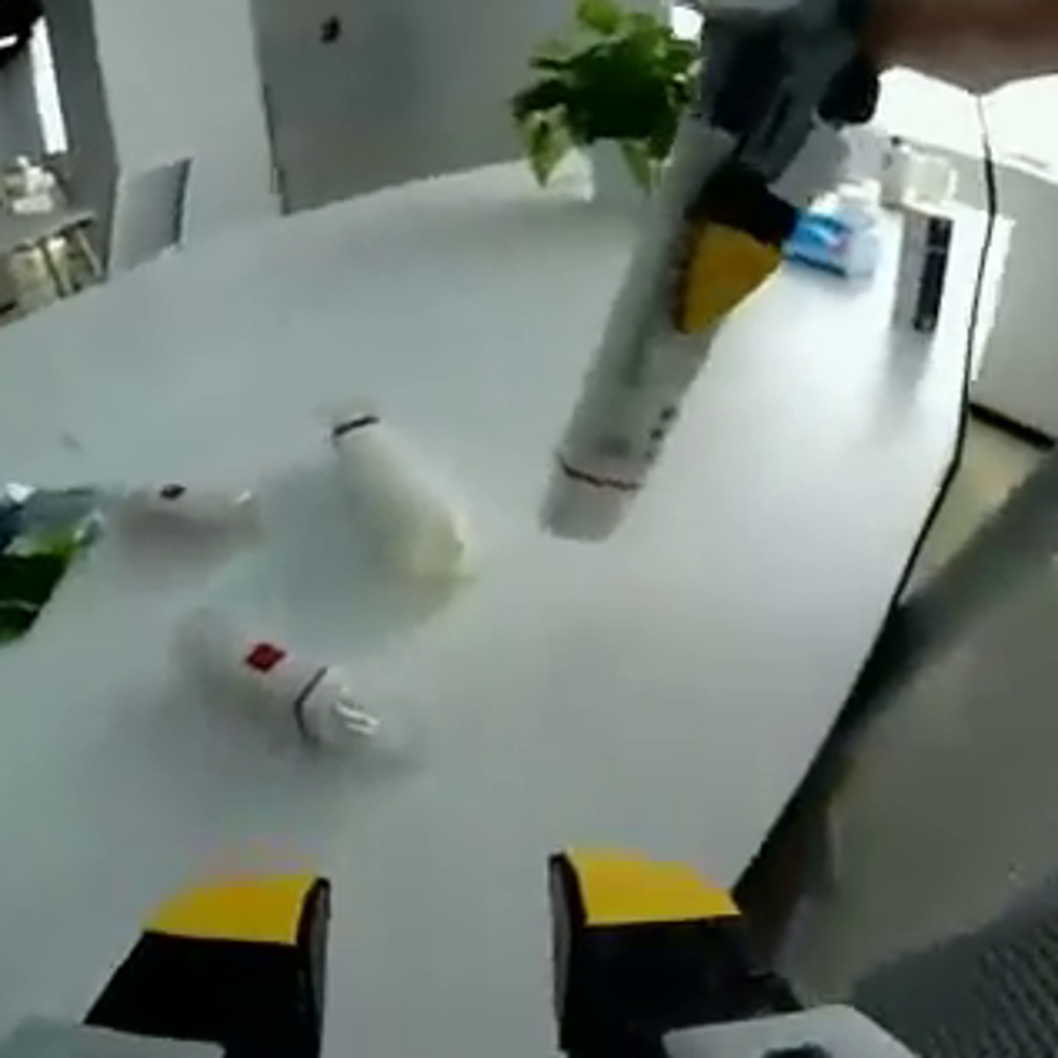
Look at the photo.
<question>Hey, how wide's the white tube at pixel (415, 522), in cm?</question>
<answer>4.4</answer>
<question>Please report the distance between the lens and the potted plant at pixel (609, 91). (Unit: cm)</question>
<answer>88.1</answer>
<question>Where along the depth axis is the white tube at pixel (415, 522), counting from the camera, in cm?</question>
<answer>36.4</answer>
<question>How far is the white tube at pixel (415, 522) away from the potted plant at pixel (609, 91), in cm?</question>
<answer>87.4</answer>
